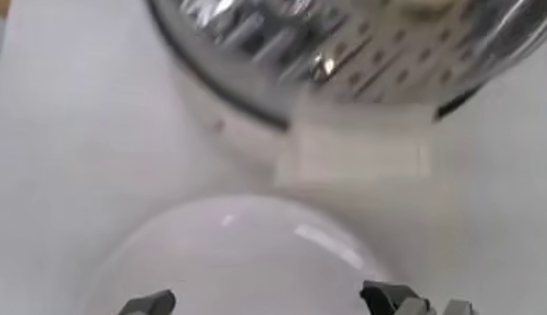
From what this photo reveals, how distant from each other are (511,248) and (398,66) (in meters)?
0.263

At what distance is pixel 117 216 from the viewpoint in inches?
17.09

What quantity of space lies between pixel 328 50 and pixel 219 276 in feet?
0.744

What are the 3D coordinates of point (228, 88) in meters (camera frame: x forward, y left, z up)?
(0.316, 0.031, 0.047)

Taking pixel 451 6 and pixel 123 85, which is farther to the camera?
pixel 123 85

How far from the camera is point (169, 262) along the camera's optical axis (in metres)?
0.422

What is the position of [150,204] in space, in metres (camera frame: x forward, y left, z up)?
(0.442, 0.121, -0.046)

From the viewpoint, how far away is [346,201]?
0.472 metres

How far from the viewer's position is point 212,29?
0.333 meters

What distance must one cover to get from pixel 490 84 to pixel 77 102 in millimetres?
446

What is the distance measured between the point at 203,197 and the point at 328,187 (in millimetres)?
128

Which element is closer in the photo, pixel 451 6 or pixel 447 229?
pixel 451 6

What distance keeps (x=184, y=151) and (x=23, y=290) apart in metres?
0.200

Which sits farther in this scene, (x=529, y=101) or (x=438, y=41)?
(x=529, y=101)

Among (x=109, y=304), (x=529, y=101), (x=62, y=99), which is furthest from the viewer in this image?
(x=529, y=101)

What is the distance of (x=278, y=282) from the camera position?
43.4cm

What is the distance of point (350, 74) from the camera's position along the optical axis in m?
0.339

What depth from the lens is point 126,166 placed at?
44.8 centimetres

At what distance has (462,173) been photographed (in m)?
0.498

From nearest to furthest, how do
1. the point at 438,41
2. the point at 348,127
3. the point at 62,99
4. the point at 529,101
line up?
the point at 348,127 → the point at 438,41 → the point at 62,99 → the point at 529,101

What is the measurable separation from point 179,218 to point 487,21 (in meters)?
0.299

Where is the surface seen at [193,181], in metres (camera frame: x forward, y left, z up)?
(0.454, 0.080, -0.025)

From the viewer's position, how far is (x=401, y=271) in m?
0.461
